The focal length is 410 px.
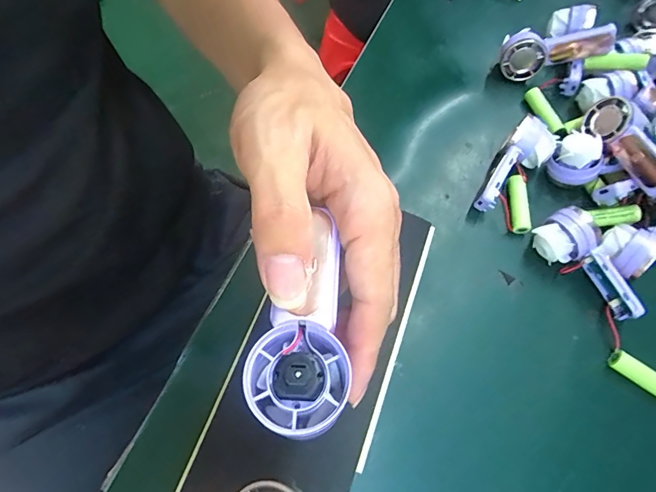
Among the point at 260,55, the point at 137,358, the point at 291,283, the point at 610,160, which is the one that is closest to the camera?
the point at 291,283

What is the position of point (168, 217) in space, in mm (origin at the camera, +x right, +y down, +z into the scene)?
(-168, -30, 430)

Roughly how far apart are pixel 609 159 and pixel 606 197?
1.59 inches

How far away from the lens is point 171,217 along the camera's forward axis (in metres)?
0.43

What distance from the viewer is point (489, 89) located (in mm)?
423

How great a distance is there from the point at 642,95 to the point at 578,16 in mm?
121

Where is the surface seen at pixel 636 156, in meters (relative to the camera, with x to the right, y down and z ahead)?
(0.248, -0.072, 0.329)

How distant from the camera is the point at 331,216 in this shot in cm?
18.4

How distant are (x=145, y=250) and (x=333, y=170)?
1.029 ft

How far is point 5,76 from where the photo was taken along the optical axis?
0.23 metres

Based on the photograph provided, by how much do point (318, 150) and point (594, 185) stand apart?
11.50 inches

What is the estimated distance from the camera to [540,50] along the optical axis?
1.292ft

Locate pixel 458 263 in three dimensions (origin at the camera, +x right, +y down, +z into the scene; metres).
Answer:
(0.111, 0.015, 0.348)

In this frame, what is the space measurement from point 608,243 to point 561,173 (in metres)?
0.07

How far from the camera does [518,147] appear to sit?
1.178 feet

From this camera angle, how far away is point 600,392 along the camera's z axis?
0.31 metres

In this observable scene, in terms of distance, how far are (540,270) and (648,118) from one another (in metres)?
0.16

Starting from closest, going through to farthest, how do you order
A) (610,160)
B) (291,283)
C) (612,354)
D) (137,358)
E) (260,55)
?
(291,283) < (260,55) < (612,354) < (610,160) < (137,358)

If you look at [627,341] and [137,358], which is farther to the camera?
[137,358]

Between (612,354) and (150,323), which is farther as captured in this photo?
(150,323)

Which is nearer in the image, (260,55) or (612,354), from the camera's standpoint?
(260,55)

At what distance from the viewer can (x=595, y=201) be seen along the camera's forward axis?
34.0cm

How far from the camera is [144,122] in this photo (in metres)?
0.38
